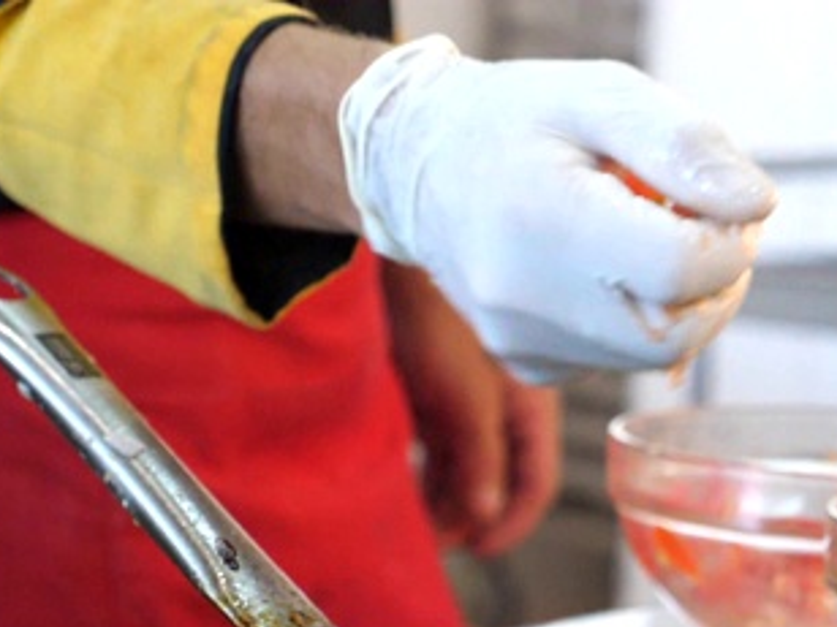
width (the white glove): 10 centimetres
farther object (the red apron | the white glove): The red apron
